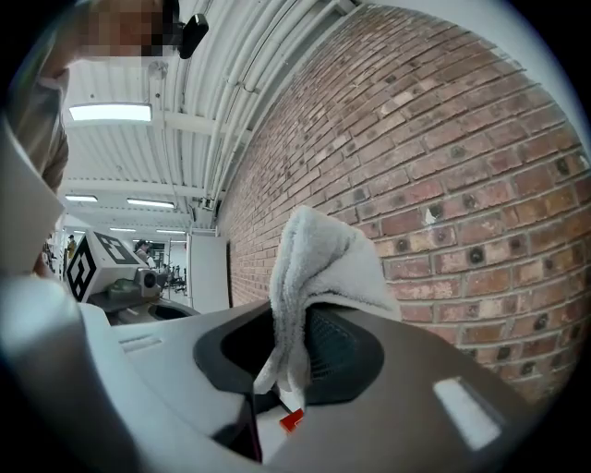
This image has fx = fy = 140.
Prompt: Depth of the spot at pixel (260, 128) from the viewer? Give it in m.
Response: The spot at pixel (260, 128) sits about 1.256 m away.

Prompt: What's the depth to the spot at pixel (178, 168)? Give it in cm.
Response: That's 212.5 cm.

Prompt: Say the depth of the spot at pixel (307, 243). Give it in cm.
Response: It's roughly 8.6 cm from the lens.

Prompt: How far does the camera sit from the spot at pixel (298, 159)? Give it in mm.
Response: It's 689 mm away.

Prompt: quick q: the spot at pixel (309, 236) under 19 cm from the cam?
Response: Yep.

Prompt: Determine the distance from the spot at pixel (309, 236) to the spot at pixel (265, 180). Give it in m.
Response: I get 1.048 m.

